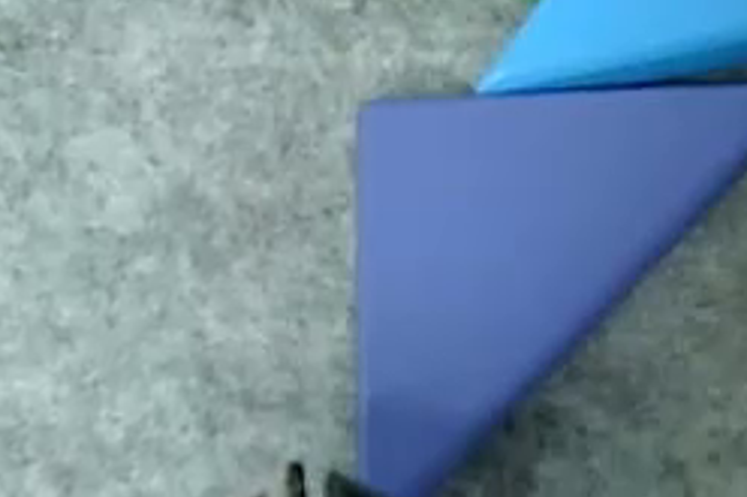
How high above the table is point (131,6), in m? 0.00 metres
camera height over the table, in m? 0.14 metres
